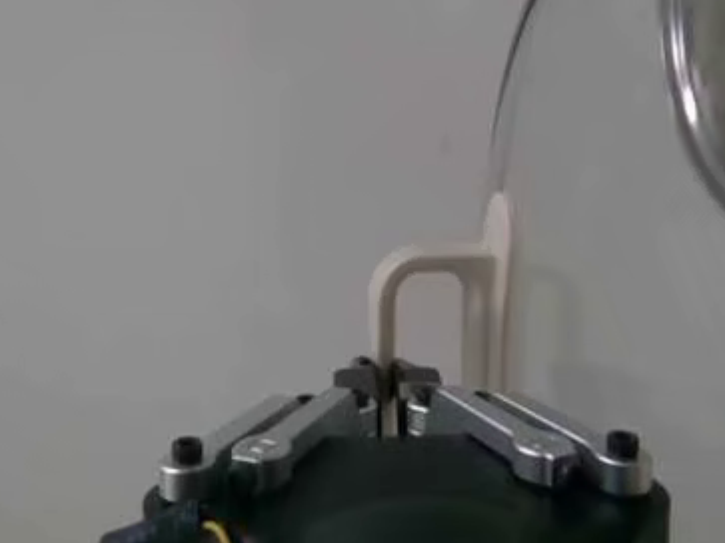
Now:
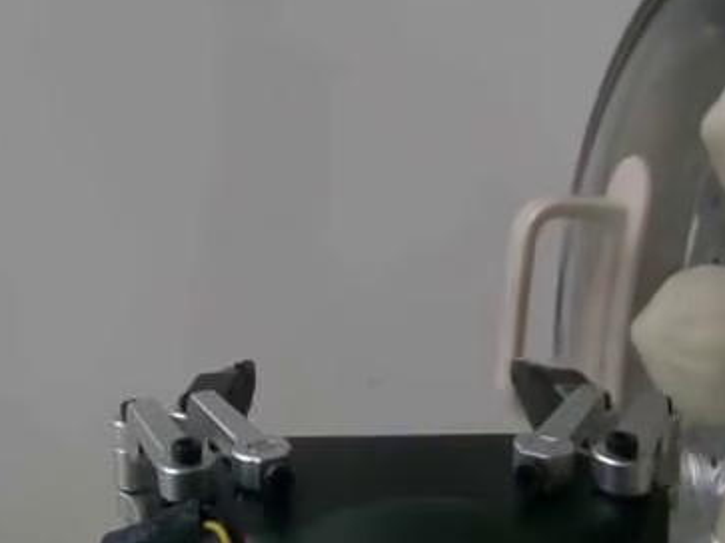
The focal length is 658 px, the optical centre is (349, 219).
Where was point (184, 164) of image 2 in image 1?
out of view
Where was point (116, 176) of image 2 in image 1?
out of view
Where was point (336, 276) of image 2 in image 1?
[395, 20]
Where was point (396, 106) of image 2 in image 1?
out of view
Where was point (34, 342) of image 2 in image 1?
[88, 119]
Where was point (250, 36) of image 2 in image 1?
out of view
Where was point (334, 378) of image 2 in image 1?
[403, 128]
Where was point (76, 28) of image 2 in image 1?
out of view
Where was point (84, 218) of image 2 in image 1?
out of view
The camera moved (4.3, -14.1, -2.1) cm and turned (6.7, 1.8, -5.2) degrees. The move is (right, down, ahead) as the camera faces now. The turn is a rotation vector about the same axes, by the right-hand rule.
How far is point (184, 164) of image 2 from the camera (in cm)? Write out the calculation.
In image 1: out of view, so can't triangulate
Depth ≈ 56.4 cm
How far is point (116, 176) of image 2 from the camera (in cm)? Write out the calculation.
In image 1: out of view, so can't triangulate
Depth ≈ 56.1 cm
